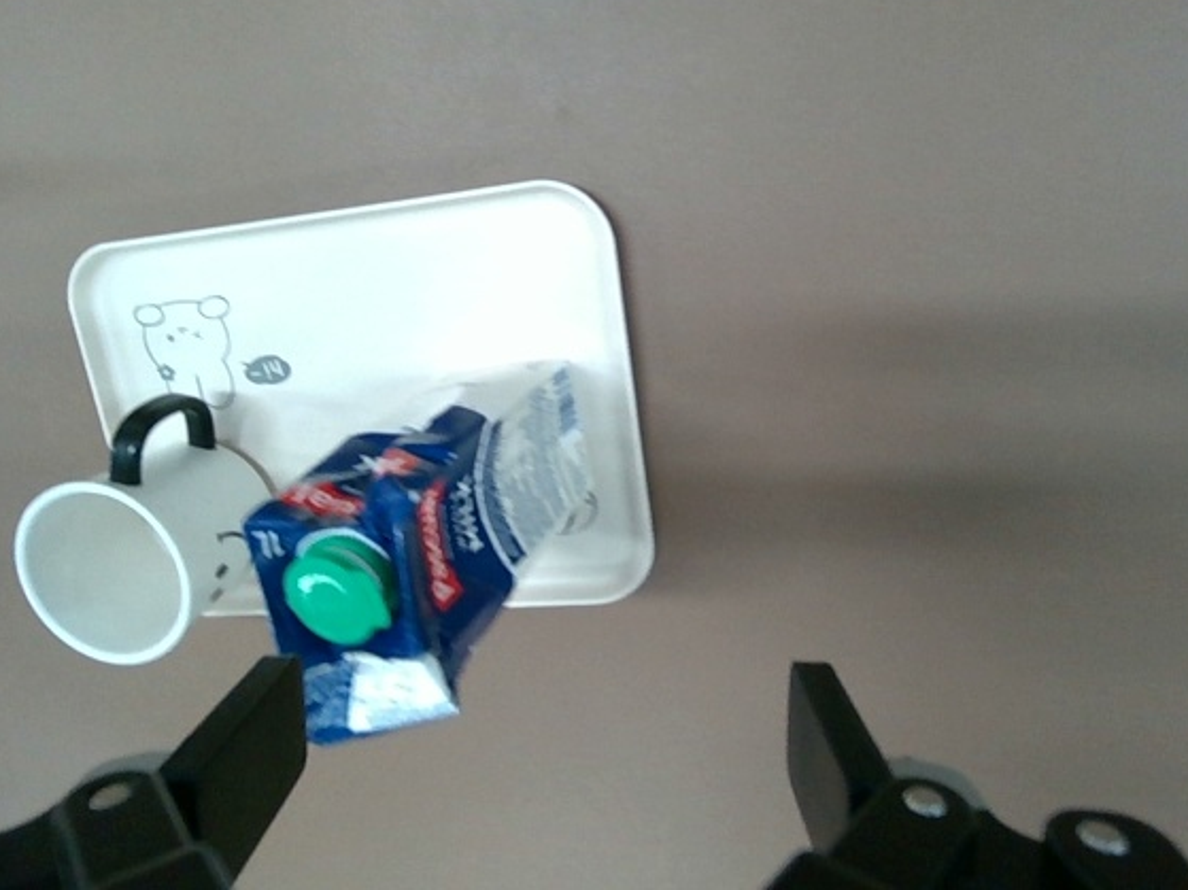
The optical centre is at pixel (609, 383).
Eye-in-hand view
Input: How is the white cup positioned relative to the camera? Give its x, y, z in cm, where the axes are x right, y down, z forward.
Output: -26.8, 9.5, 45.1
